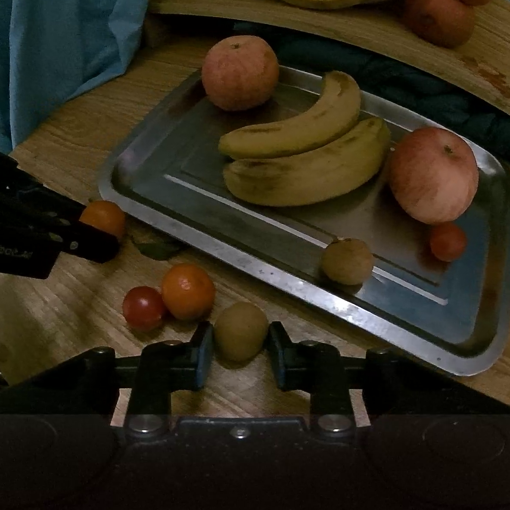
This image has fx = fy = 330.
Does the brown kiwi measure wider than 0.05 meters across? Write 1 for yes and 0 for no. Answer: 0
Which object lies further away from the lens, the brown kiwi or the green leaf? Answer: The green leaf.
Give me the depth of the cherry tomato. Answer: 0.166 meters.
